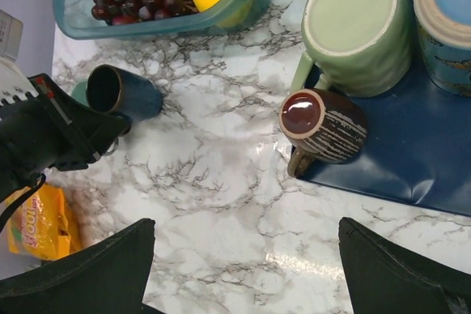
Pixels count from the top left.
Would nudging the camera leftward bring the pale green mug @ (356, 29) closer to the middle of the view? no
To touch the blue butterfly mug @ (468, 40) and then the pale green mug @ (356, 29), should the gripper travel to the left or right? left
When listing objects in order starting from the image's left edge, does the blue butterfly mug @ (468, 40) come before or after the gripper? after
